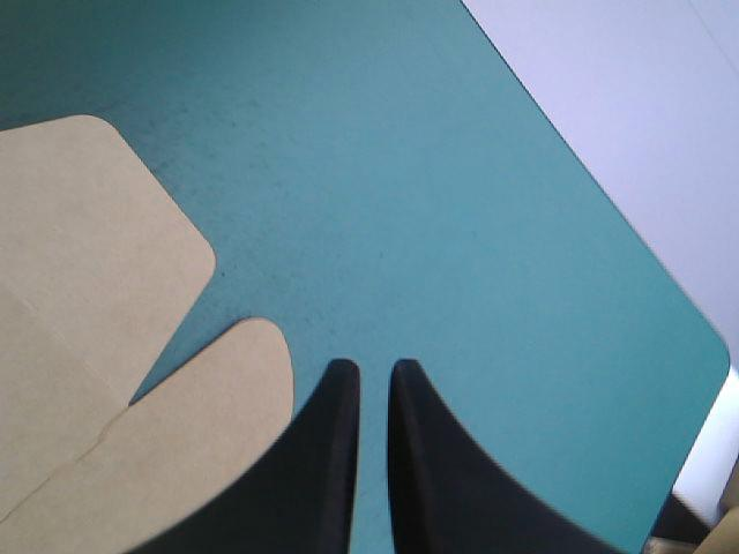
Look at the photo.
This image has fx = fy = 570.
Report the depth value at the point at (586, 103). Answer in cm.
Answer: The camera is 54.2 cm from the point at (586, 103).
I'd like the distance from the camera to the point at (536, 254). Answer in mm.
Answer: That's 489 mm.
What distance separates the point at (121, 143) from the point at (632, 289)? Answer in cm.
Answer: About 44.6 cm.
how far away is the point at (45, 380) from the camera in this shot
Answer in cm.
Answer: Its depth is about 32.4 cm.
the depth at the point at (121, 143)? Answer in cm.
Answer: Approximately 35.1 cm.
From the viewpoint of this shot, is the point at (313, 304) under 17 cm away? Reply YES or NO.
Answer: NO.
